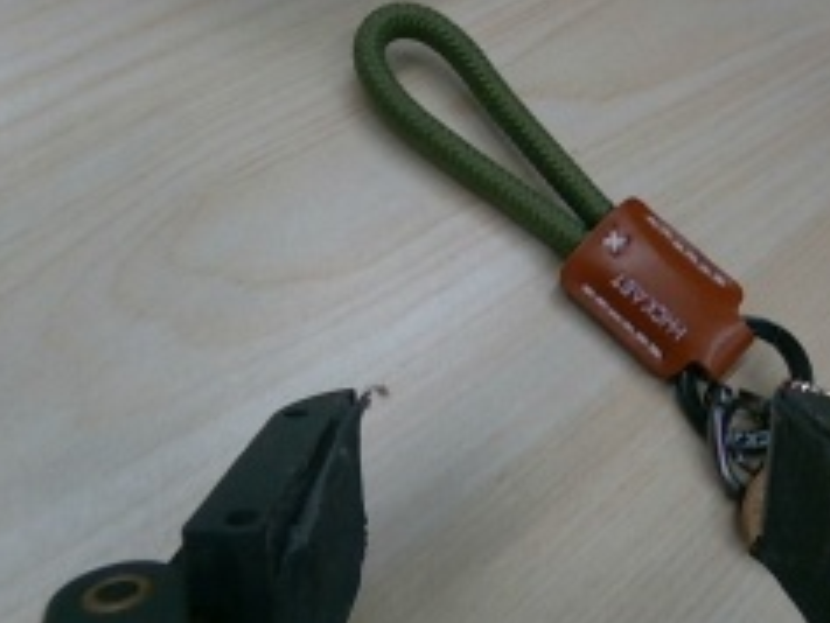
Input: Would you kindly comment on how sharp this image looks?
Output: The image is somewhat soft and blurry, with little fine detail.
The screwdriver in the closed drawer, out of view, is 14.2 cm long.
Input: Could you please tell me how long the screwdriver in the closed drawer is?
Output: The screwdriver in the closed drawer is 14.2 cm long.
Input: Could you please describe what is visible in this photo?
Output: A keychain with a green braided cord loop, a brown leather piece with white stitching and dark metal rings lies on a pale wood-grain surface. Two dark gripper jaws reach in from the lower edge of the view, one at the lower left and one at the lower right. The right jaw is close to the metal rings and partly covers what is attached to them.
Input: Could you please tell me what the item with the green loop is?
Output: A keychain strap
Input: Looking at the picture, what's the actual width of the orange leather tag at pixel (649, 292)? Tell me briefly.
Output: That'd be about 2.3 centimeters.
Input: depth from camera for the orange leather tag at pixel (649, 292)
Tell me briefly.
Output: 15.0 centimeters.
